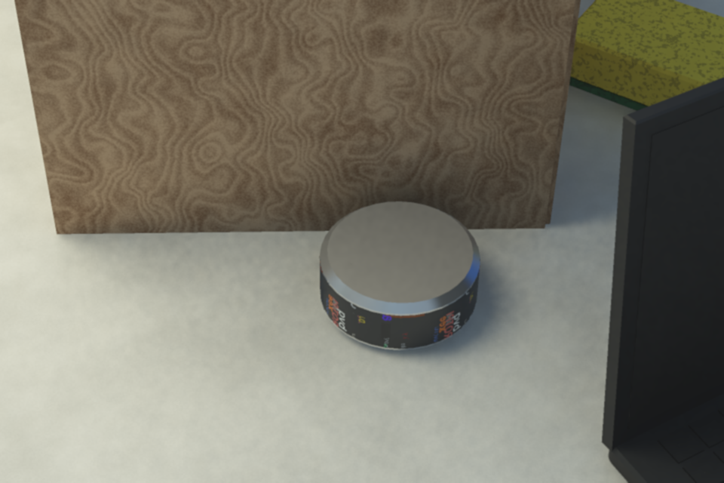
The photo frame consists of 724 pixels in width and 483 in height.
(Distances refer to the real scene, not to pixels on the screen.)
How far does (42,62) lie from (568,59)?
270 mm

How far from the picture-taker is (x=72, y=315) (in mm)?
787

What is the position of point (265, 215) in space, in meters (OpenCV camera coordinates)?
(-0.054, -0.015, 0.827)

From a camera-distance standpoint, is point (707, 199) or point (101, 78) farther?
point (101, 78)

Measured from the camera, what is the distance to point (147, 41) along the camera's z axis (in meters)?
0.74

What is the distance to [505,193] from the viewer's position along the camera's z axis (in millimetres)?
821

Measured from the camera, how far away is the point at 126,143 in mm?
788

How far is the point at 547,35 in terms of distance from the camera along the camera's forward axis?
747mm

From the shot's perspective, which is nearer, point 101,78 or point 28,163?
point 101,78

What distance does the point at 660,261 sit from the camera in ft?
2.14

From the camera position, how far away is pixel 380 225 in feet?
2.59

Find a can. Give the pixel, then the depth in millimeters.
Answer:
(399, 275), 762 millimeters

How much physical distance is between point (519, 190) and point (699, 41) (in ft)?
0.59

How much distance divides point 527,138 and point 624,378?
16.4cm

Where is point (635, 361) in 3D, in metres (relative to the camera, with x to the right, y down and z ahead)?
(0.127, 0.055, 0.683)

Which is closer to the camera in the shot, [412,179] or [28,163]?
[412,179]

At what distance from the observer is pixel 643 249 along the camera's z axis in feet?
2.11

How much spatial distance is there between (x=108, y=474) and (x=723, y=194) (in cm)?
31.8
